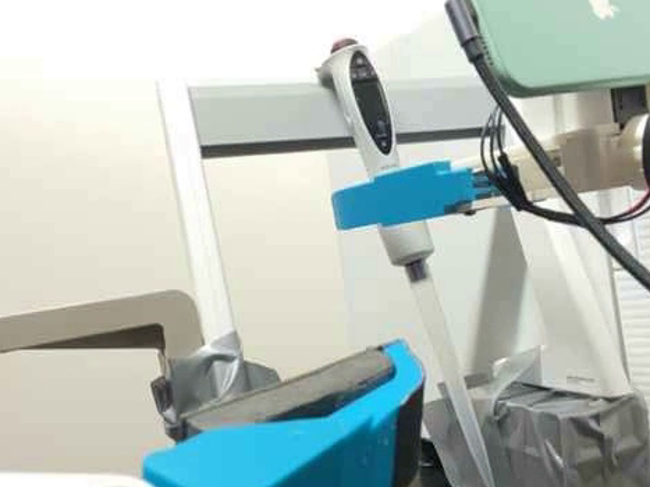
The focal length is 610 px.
1. Where in the image can you see the pipette? It may not be in the frame, in which case answer none.
(375, 127)
